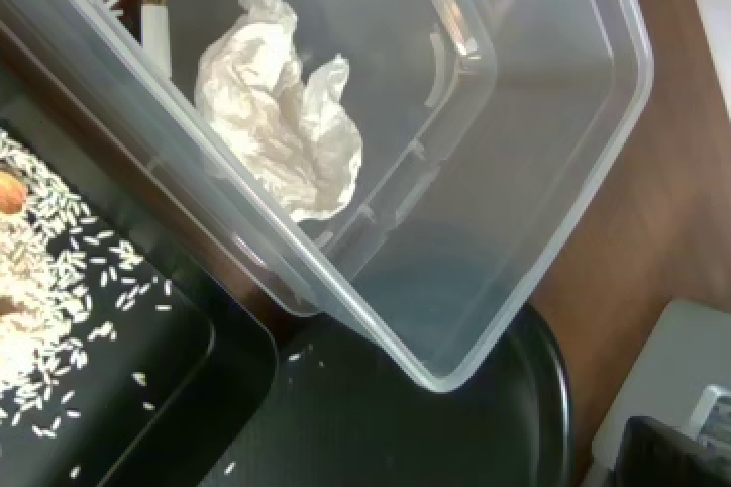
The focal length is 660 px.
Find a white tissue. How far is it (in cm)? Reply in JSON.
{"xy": [281, 120], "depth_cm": 25.3}
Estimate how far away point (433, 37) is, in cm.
34.9
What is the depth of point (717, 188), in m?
0.61
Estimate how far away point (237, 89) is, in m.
0.25
